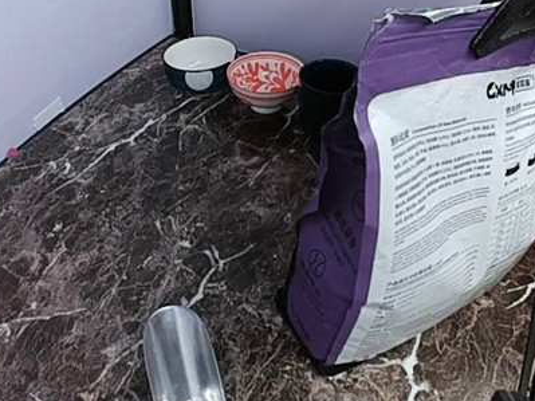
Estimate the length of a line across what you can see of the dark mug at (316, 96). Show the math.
True size ≈ 10.5 cm
Edge pixels: (301, 127), (335, 60)
Size in pixels = √((335 − 301)² + (127 − 60)²) = 75 px
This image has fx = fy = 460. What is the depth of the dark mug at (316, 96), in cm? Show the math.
Depth = focal length × true size / size in pixels = 460 × 10.5 / 75 = 64.4 cm
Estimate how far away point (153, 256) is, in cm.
47.4
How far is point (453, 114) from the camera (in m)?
0.26
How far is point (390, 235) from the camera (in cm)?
26.5
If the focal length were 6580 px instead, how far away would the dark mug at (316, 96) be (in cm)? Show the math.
Depth = focal length × true size / size in pixels = 6580 × 10.5 / 75 = 921.2 cm
